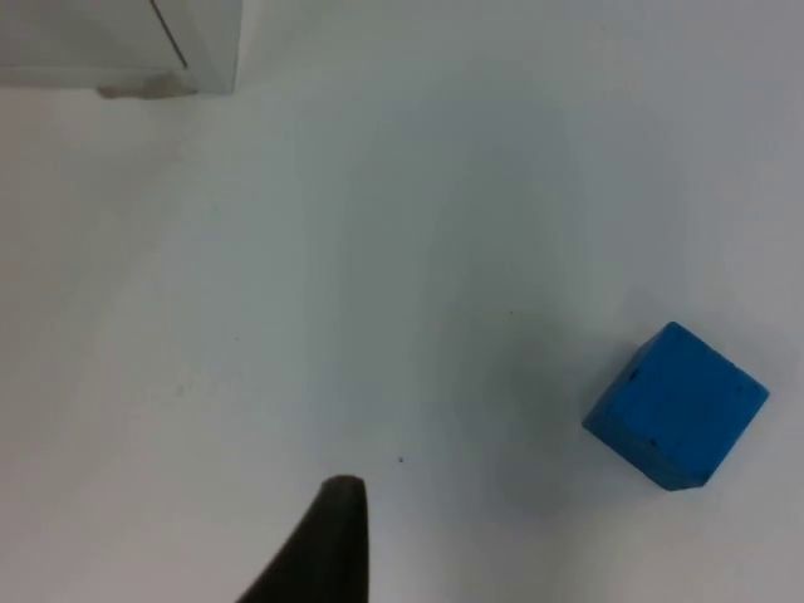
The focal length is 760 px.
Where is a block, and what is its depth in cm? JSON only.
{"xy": [675, 403], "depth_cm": 31.0}
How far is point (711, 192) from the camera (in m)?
0.390
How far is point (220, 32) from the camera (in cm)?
38.9
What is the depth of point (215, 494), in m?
0.357
